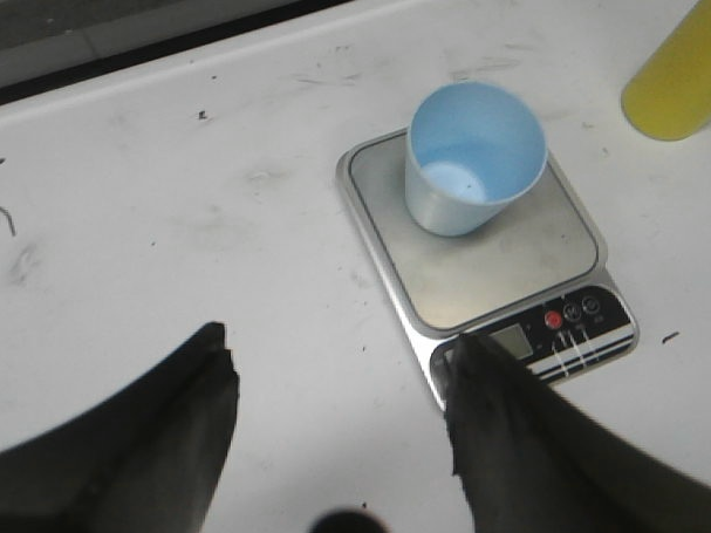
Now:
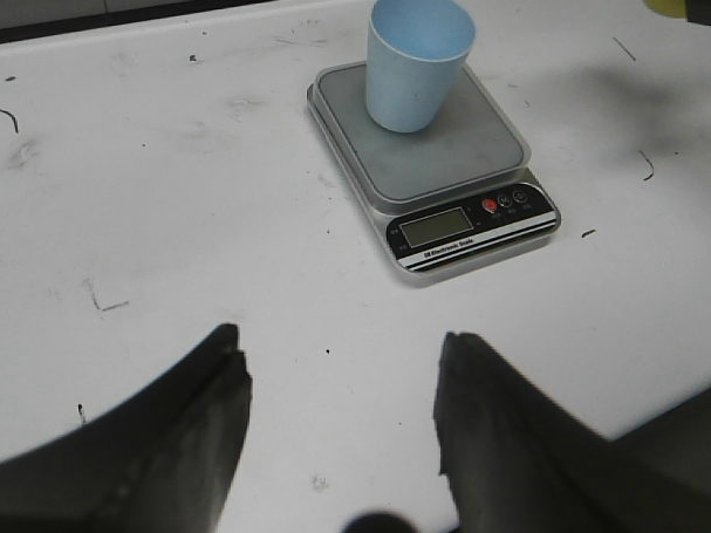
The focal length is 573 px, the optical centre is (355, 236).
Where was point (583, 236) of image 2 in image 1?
[664, 341]
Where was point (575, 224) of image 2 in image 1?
[656, 328]
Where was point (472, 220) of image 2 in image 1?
[532, 342]
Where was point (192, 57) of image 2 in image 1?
[202, 115]
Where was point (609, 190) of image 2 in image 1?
[700, 273]
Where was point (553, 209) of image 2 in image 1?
[631, 320]
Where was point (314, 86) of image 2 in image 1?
[344, 165]
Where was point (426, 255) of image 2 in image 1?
hidden
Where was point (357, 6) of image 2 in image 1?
[397, 18]
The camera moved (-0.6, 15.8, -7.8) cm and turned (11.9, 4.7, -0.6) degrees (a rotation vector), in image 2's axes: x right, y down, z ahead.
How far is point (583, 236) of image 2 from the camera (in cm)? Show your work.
In image 1: (664, 341)
Lens distortion: small
With the camera's turn undone = (664, 341) rotated by (-11.9, -4.7, 0.6) degrees = (621, 467)
Disparity in y = 467 - 236 = 231 px
Pixels from centre = 467 - 236 = 231 px
Depth = (focal length * move down - pixels from centre * move ahead) / disparity = (573 * 15.8 - 231 * (-7.8)) / 231 = (9053.4 - (-1801.8)) / 231 = 10855.2 / 231 = 47.0 cm
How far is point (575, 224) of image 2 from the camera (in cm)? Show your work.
In image 1: (656, 328)
Lens distortion: small
With the camera's turn undone = (656, 328) rotated by (-11.9, -4.7, 0.6) degrees = (612, 453)
Disparity in y = 453 - 224 = 229 px
Pixels from centre = 453 - 236 = 217 px
Depth = (focal length * move down - pixels from centre * move ahead) / disparity = (573 * 15.8 - 217 * (-7.8)) / 229 = (9053.4 - (-1692.6)) / 229 = 10746 / 229 = 46.9 cm
